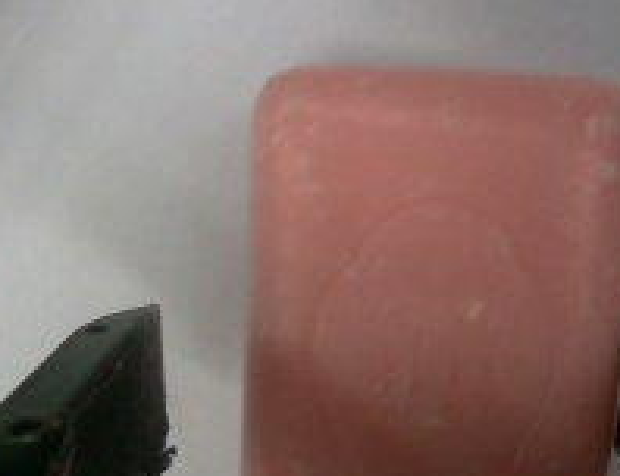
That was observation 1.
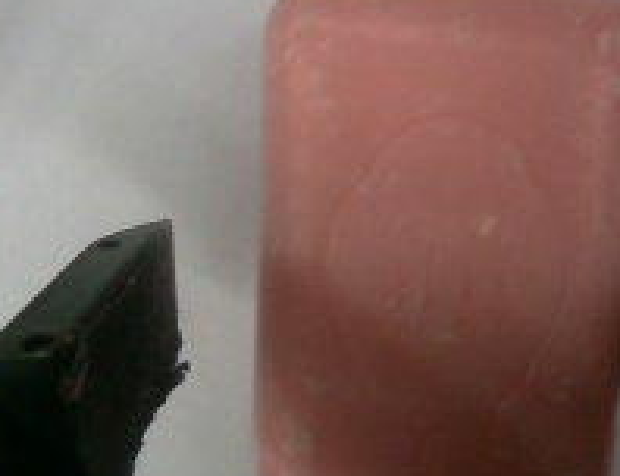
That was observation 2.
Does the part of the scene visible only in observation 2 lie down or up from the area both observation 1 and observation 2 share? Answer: down
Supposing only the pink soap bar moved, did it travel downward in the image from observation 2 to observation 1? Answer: yes
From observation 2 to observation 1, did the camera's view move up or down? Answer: up
